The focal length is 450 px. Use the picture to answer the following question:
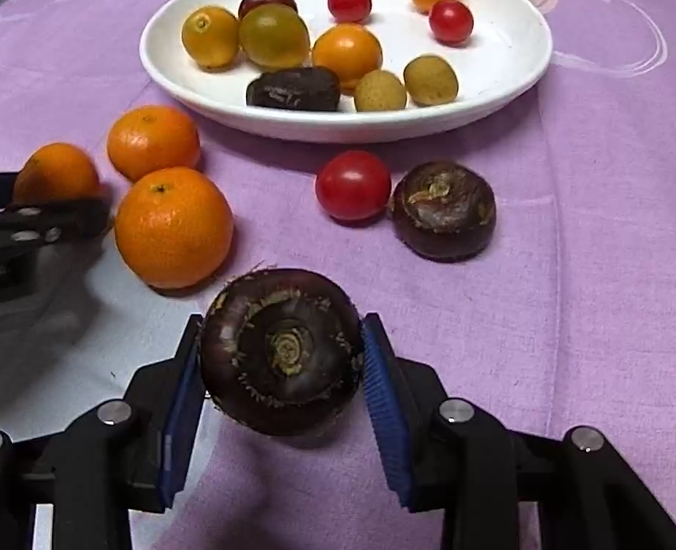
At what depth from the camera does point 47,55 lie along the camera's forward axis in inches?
11.52

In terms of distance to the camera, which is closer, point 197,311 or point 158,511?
point 158,511

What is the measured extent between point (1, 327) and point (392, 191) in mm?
183

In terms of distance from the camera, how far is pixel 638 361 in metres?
0.137

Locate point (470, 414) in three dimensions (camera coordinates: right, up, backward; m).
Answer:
(0.026, -0.027, -0.082)

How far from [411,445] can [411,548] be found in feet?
0.201

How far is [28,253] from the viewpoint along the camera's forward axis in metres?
0.111

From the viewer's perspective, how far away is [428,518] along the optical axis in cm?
11.8

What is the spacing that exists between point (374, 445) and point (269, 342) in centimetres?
5.4

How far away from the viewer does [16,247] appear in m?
0.105

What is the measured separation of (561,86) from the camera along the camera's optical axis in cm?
22.8

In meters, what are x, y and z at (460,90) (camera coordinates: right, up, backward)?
(0.069, 0.098, -0.225)

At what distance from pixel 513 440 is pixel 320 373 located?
0.047 m

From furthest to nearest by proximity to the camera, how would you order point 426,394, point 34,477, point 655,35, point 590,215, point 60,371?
point 655,35
point 590,215
point 60,371
point 426,394
point 34,477

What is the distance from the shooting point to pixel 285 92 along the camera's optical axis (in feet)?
0.593

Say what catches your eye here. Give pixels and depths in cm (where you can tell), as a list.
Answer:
- purple tablecloth (658, 321): 14.4 cm
- white oval plate (512, 79)

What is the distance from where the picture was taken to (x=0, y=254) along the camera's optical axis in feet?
0.327

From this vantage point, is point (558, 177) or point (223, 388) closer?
point (223, 388)
